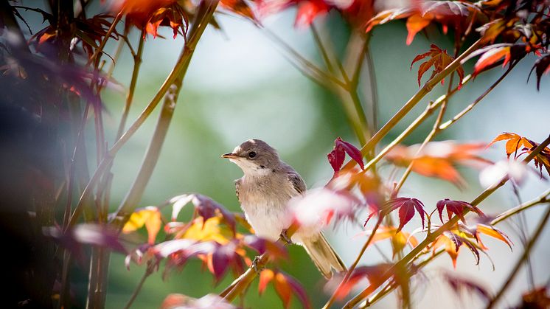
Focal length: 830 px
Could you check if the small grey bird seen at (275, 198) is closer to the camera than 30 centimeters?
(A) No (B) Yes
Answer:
A
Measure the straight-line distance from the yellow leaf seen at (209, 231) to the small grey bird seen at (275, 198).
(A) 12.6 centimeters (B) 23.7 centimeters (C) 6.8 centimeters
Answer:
A
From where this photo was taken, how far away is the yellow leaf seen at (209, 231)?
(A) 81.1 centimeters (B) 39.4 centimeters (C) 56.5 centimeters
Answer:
C
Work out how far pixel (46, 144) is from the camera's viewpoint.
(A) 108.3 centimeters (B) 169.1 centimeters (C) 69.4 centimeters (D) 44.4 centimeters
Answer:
D
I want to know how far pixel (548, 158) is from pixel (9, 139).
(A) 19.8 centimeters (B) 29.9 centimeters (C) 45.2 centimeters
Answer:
B
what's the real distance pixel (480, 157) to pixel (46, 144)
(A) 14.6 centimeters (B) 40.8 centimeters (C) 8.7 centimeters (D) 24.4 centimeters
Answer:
D
